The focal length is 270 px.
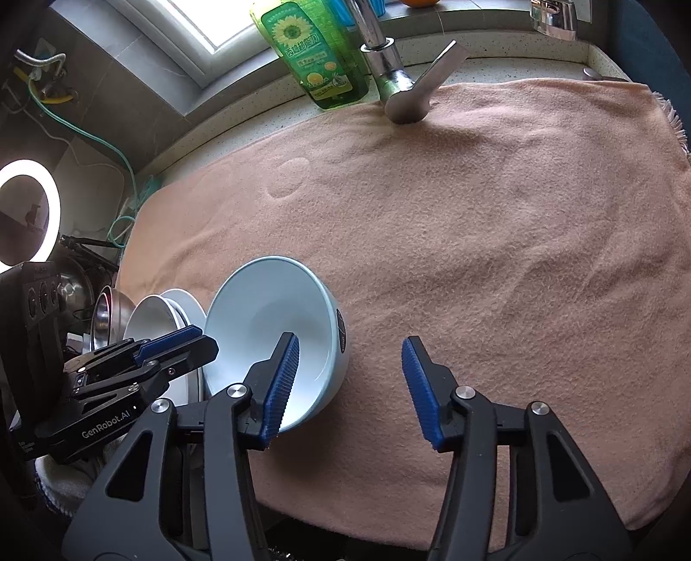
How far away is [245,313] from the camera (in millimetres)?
183

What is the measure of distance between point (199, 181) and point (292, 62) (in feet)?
0.762

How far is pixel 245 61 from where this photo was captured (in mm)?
397

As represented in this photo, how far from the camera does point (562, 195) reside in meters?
0.146

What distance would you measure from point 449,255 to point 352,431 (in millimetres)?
140

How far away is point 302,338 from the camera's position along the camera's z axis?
174mm

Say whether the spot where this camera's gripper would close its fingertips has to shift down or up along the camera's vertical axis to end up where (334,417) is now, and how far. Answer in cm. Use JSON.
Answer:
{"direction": "down", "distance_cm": 6.7}

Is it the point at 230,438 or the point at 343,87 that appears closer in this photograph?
the point at 230,438

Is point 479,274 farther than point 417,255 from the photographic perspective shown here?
No

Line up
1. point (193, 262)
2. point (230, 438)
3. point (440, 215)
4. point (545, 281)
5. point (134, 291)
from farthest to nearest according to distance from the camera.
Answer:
point (134, 291)
point (193, 262)
point (440, 215)
point (545, 281)
point (230, 438)

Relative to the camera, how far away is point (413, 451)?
0.475 feet

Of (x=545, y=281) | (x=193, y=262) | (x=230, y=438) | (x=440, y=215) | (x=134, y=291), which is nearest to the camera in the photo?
(x=230, y=438)

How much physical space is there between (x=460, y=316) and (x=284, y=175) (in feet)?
0.732

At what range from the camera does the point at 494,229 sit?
0.164m

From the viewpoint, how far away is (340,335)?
13.2cm

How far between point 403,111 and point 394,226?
4.47 inches

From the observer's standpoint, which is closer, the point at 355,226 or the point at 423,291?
the point at 423,291

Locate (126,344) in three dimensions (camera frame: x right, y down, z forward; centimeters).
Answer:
(-17.6, 5.7, 15.3)

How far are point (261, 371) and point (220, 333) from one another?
0.108m

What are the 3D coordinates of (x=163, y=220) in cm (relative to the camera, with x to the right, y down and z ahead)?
(-32.0, -9.2, 38.0)

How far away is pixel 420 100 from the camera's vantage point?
19.4 cm

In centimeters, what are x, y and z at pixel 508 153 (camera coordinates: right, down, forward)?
(13.3, -9.8, 17.3)

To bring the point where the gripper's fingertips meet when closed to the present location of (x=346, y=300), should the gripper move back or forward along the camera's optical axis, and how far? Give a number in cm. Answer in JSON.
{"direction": "forward", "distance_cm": 6.7}

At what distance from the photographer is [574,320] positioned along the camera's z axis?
12.4 cm

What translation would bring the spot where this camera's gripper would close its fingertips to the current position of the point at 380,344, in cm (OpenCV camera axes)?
(2.2, 1.2, 4.7)

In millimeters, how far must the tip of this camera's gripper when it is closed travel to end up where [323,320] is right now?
39

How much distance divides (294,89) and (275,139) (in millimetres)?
158
